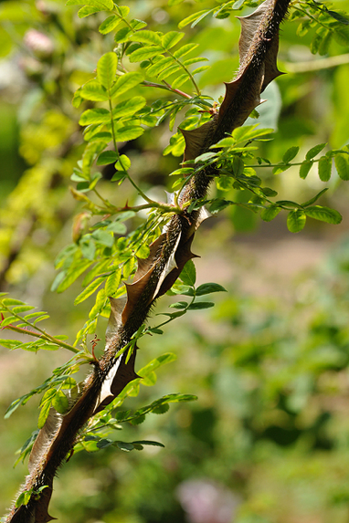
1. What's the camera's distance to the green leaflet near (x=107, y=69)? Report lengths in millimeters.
220 mm
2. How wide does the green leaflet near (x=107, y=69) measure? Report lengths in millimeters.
6 mm
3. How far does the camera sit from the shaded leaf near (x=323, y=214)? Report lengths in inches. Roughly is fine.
10 in
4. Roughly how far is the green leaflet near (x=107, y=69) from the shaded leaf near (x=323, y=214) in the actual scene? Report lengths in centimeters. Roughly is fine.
9 cm
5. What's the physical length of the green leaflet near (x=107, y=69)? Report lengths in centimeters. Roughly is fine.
1 cm
